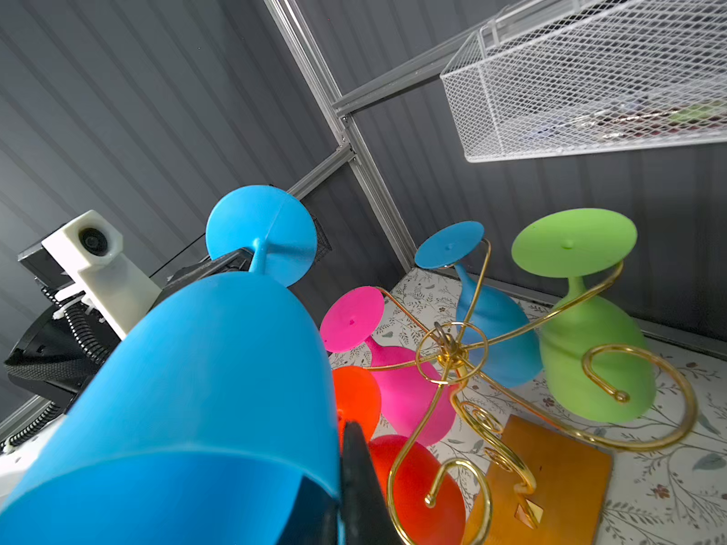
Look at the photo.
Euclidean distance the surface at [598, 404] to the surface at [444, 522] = 16.5 cm
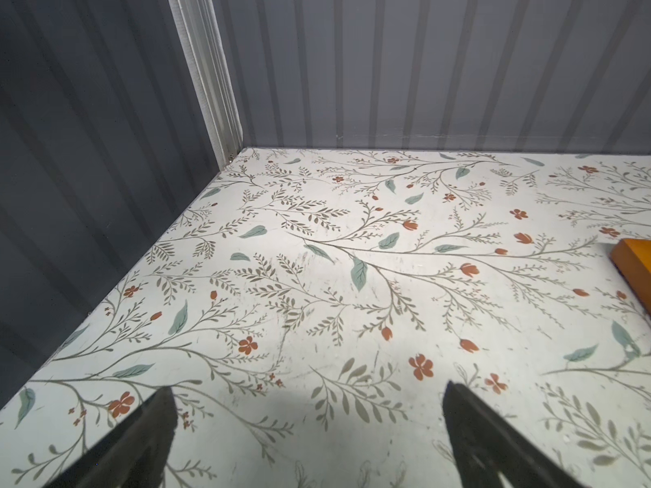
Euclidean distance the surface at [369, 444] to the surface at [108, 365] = 19.9 cm
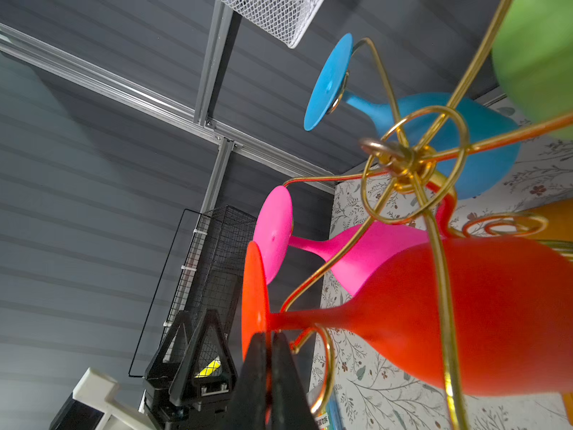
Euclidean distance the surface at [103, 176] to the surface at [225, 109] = 34.0 cm
